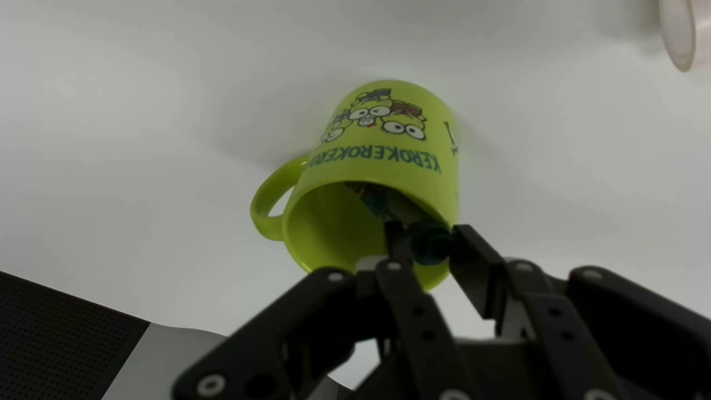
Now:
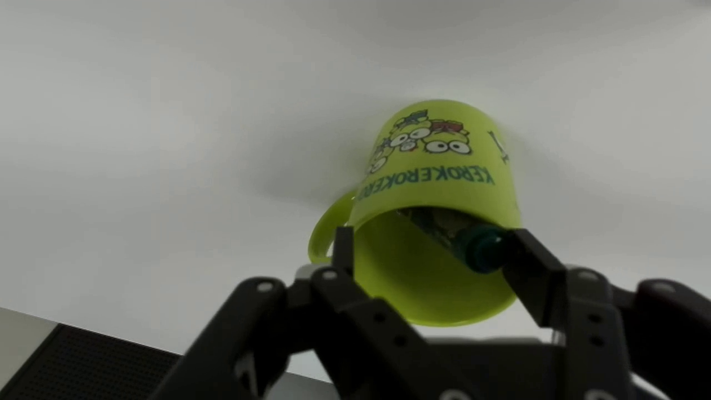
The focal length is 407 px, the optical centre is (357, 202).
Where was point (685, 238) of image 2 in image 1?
[582, 242]
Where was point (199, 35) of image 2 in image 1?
out of view
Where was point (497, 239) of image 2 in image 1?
moved
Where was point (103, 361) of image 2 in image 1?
[30, 307]
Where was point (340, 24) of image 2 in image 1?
out of view
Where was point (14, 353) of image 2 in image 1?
out of view
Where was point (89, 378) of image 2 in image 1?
[13, 323]
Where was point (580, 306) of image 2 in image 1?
on the gripper
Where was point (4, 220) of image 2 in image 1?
out of view
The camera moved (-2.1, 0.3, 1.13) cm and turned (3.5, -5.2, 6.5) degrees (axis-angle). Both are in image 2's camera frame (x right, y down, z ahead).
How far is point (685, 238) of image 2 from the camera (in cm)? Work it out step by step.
Match in image 1: (582, 242)
Lens distortion: small
Without the rotation = (582, 242) rotated by (-3.5, 5.2, -6.5) degrees = (639, 241)
Parallax in x = 639 - 685 = -46 px
Pixels from centre = 639 - 357 = 282 px
Depth = (focal length * move right - pixels from centre * move ahead) / parallax = (407 * (-2.1) - 282 * 1.13) / (-46) = (-854.7 - 318.66) / (-46) = -1173.36 / (-46) = 25.5 cm
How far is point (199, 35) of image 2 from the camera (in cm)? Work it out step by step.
Match in image 1: out of view, so can't triangulate
Estimated depth: about 23.4 cm
